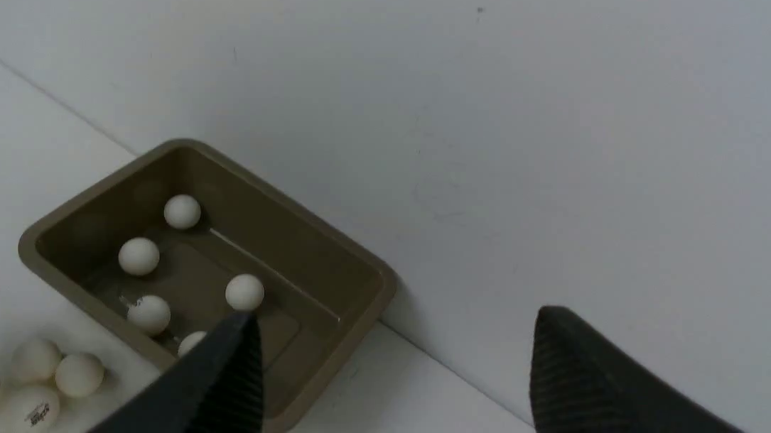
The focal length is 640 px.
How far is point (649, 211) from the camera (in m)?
0.495
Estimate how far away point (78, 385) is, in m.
0.579
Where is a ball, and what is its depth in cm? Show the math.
Location: (245, 293)
Opposite edges: (225, 292), (263, 292)
Apparent span = 263 - 225 = 38 px
Real span ≈ 3.9 cm
Depth = focal length · real span / apparent span = 640 · 3.9 / 38 = 65.7 cm
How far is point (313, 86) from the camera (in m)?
0.603
